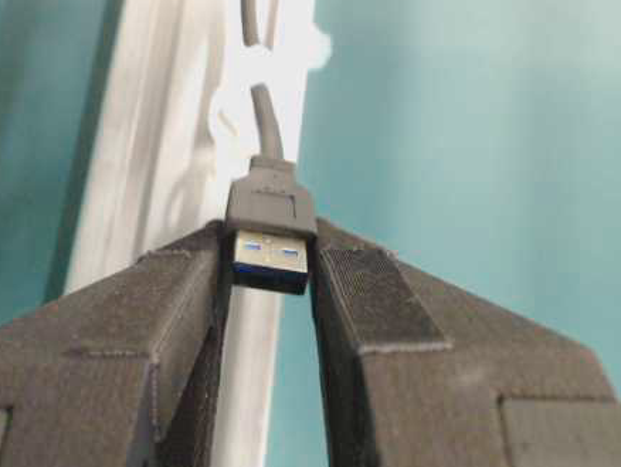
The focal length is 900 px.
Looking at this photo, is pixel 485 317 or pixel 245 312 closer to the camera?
pixel 485 317

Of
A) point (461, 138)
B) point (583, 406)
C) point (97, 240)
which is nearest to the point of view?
point (583, 406)

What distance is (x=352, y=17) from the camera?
322 mm

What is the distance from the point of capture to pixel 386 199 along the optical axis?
0.295 meters

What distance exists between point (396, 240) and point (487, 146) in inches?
1.92

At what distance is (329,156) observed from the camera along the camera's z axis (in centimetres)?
29.8

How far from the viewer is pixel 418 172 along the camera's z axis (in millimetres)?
301

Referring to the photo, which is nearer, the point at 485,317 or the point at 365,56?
the point at 485,317

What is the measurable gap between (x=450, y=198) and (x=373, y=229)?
0.029 meters

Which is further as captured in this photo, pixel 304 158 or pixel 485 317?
pixel 304 158

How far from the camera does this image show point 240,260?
0.146 m

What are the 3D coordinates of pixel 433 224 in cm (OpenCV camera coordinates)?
(3.9, -0.3, 29.4)

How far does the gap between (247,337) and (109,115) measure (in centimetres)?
8.1

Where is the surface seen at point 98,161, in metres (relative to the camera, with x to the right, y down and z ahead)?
(-0.064, -0.022, 0.274)

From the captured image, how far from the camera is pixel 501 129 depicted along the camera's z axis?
0.313 meters

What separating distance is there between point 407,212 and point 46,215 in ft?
0.371

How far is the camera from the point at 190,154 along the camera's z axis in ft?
0.918

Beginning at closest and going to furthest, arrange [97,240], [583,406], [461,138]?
[583,406]
[97,240]
[461,138]

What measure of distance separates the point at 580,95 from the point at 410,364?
261 millimetres

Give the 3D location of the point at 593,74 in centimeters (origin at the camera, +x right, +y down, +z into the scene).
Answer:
(10.2, -5.7, 32.9)

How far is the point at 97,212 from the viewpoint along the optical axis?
268 mm

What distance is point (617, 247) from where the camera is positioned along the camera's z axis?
0.995 ft

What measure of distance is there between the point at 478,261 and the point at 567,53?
0.093 metres
